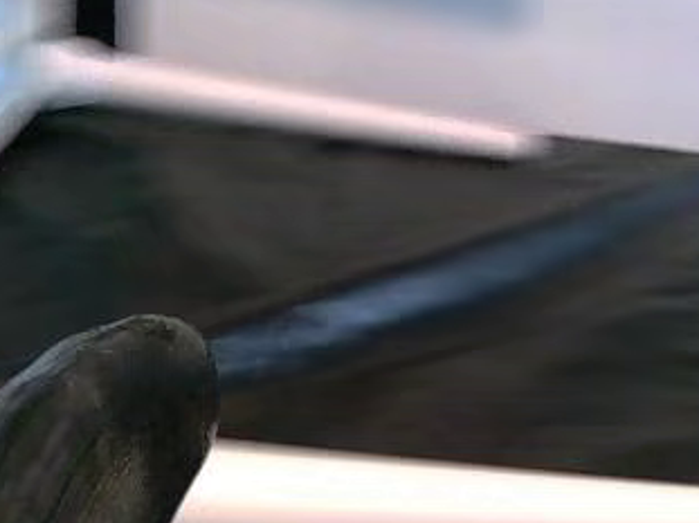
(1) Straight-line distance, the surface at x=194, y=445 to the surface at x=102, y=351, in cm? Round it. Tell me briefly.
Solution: Straight-line distance, the surface at x=194, y=445 to the surface at x=102, y=351: 2 cm.
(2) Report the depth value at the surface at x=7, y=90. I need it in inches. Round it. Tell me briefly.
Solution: The estimated depth of the surface at x=7, y=90 from the camera is 23 in.
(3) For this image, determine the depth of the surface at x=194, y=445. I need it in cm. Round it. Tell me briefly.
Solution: The camera sees the surface at x=194, y=445 at a depth of 10 cm.
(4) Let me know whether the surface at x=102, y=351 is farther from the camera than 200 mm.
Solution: No
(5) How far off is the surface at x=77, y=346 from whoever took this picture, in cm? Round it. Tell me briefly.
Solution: The surface at x=77, y=346 sits 8 cm from the camera.
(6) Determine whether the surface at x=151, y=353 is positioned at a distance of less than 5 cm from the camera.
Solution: No
